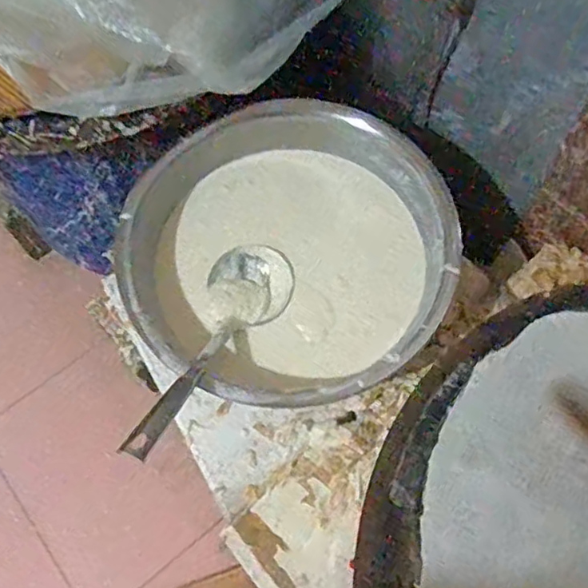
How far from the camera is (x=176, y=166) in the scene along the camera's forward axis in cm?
78.3

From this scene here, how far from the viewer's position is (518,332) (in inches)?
20.17

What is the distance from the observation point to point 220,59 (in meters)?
0.76

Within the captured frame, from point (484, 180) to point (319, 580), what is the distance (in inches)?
22.41

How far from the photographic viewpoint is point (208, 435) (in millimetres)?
758

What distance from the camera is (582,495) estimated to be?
1.523 feet

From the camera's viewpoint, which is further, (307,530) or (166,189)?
(166,189)

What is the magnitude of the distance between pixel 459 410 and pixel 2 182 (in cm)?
63.4

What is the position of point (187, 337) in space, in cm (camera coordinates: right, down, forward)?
(-15.2, 6.2, 87.8)

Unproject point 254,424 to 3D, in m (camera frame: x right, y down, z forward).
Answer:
(-0.049, 0.162, 0.760)

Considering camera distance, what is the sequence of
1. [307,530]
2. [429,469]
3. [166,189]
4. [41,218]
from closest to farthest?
[429,469] → [307,530] → [166,189] → [41,218]

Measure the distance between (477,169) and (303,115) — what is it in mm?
261

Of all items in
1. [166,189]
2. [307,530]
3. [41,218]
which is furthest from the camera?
[41,218]

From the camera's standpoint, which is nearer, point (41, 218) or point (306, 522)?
point (306, 522)

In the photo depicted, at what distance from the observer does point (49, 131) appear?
70.8 centimetres

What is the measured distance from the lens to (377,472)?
49.0cm

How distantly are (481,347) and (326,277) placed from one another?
283 mm

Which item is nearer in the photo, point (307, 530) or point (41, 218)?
point (307, 530)

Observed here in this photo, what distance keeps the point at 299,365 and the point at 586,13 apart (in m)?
0.54

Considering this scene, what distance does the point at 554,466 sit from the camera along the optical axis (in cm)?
47.2

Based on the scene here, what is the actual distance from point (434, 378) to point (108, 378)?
0.86m

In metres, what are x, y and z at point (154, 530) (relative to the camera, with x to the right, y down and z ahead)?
(-0.265, 0.451, 1.172)

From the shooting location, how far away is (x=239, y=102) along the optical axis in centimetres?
78.8
